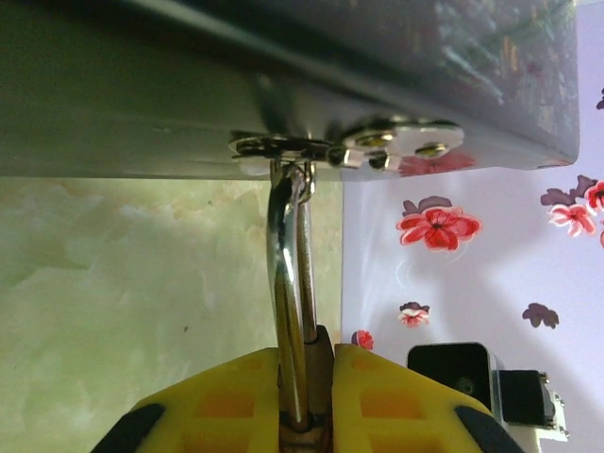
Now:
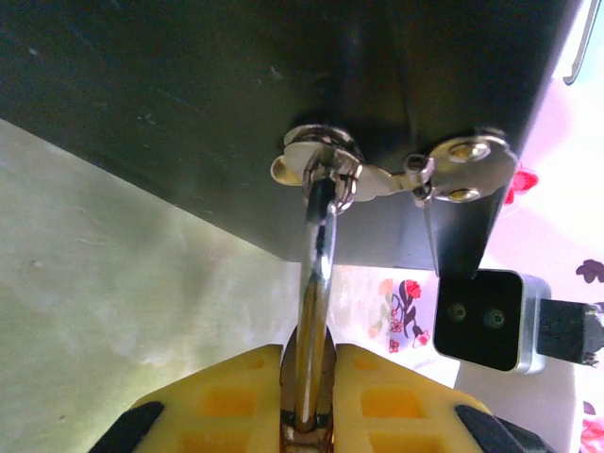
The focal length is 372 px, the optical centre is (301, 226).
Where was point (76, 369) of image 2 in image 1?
out of view
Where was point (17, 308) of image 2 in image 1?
out of view
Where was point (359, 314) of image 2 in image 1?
hidden
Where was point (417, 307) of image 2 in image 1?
hidden
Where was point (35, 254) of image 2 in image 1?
out of view
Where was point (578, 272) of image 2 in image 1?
[524, 316]
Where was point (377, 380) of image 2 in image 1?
on the gripper
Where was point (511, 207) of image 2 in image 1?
[456, 252]
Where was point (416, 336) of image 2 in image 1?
hidden
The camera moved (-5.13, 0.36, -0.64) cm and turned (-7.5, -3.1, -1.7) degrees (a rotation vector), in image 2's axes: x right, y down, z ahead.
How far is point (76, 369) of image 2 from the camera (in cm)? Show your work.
In image 1: out of view, so can't triangulate
Depth: about 8.1 cm
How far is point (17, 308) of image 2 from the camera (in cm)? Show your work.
In image 1: out of view, so can't triangulate
Depth: about 7.0 cm
